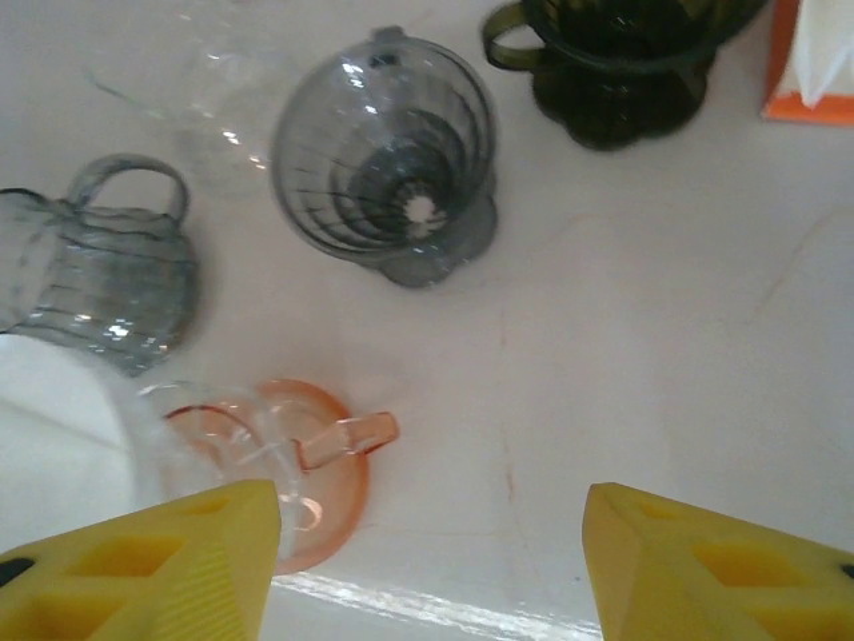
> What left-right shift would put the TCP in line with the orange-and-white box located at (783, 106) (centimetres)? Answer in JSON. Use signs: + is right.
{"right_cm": 18.0}
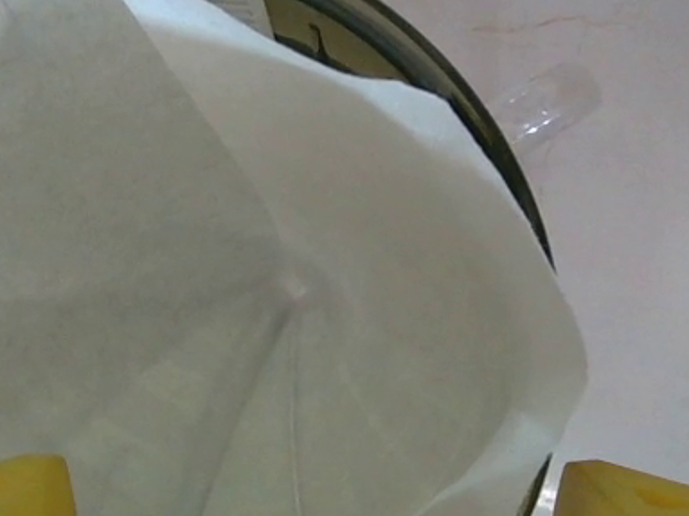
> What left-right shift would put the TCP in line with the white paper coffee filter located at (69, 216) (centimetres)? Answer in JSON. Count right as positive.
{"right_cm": -3.9}
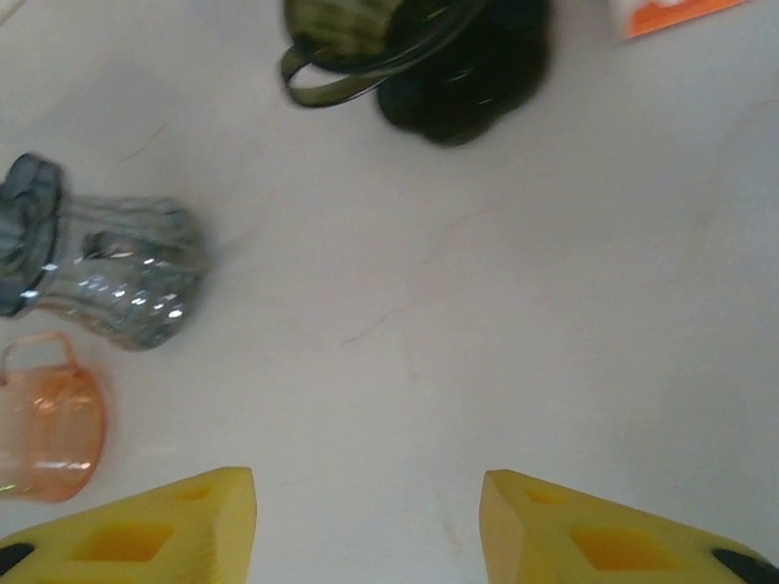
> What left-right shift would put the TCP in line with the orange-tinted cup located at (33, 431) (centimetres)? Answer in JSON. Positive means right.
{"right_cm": -22.4}
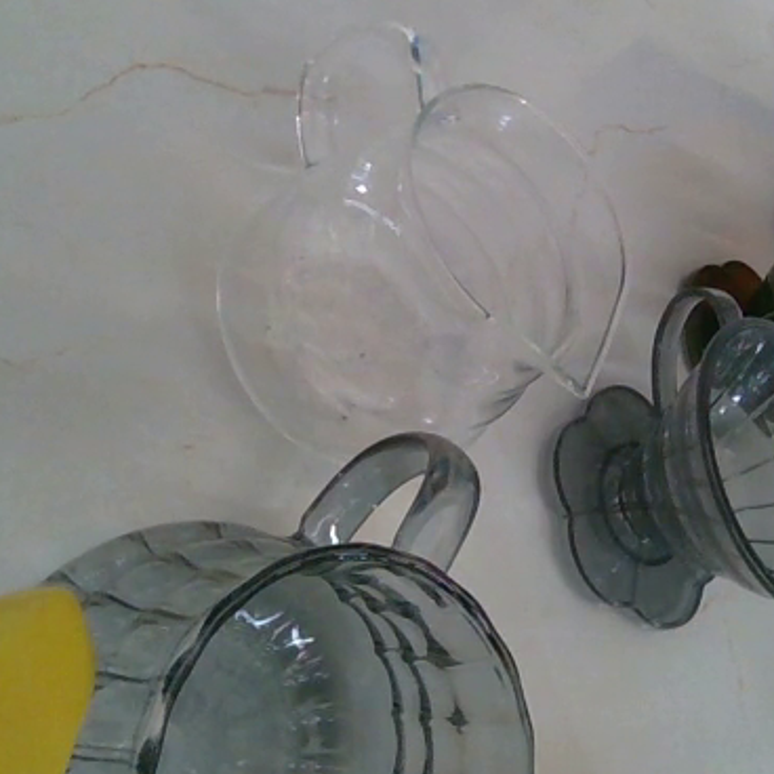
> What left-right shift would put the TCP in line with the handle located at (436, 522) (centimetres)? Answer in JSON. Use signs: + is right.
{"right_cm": -1.3}
